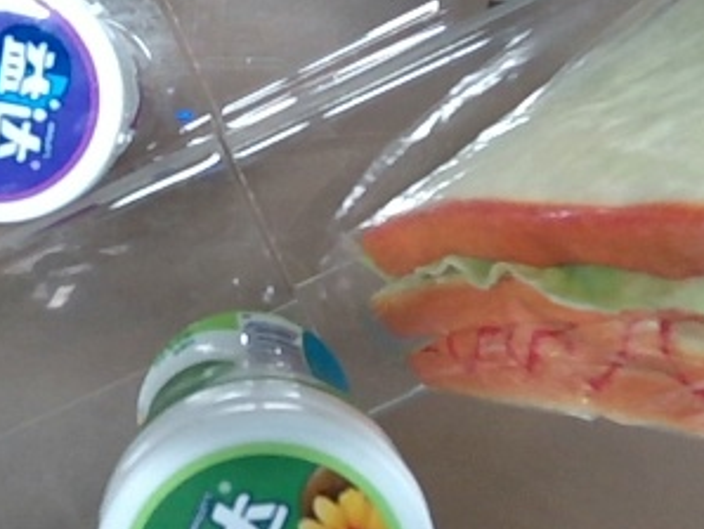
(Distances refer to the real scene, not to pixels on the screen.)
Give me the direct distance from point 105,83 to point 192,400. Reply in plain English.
Going straight from point 105,83 to point 192,400 covers 7 centimeters.
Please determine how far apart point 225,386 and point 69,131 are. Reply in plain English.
Point 225,386 and point 69,131 sit about 7 centimeters from each other.
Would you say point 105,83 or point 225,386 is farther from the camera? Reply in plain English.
Comparing point 105,83 with point 225,386, the object at greater depth is point 105,83.
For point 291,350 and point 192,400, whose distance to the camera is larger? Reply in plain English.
Measured from the camera, the farther of point 291,350 and point 192,400 is point 291,350.
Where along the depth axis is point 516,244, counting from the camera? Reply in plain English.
Point 516,244 has a depth from the camera of 17 centimeters.
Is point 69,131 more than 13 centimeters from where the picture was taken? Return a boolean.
true
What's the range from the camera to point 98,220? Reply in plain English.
The distance from the camera to point 98,220 is 21 centimeters.
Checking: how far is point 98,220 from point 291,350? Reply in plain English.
The actual distance between point 98,220 and point 291,350 is close to 6 centimeters.
